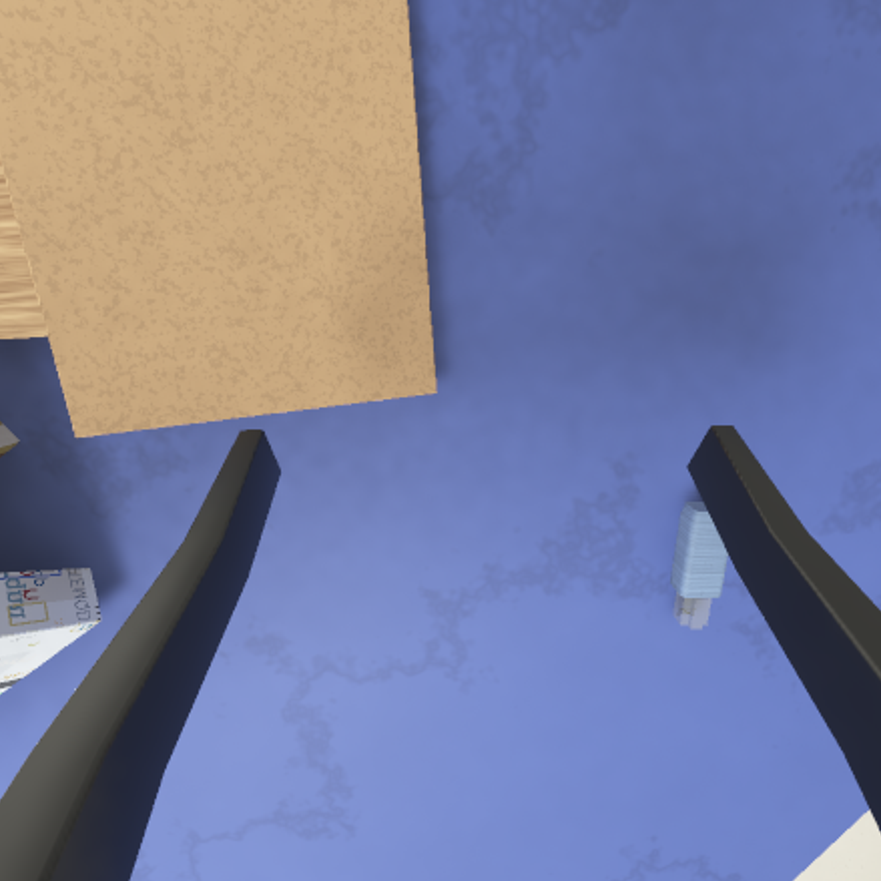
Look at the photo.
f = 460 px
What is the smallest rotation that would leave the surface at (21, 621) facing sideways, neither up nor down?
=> ~0°
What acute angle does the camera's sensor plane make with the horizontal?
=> ~16°
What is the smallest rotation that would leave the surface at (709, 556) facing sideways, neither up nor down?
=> ~90°
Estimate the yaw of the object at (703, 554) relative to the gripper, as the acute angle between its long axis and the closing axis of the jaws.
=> ~88°
